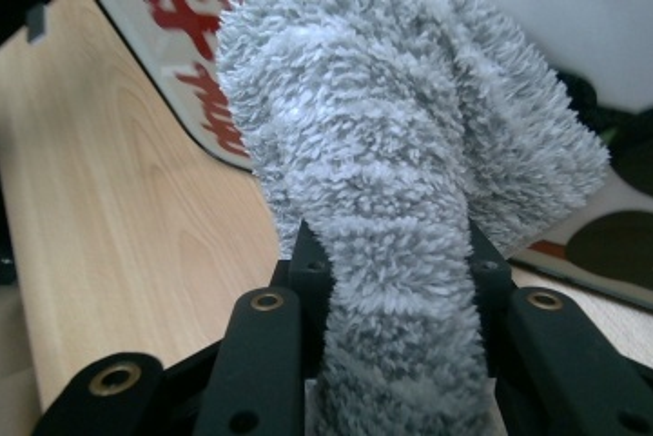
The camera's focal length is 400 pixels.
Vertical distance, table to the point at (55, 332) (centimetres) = 0
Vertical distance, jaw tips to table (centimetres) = 7
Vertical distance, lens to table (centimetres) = 18
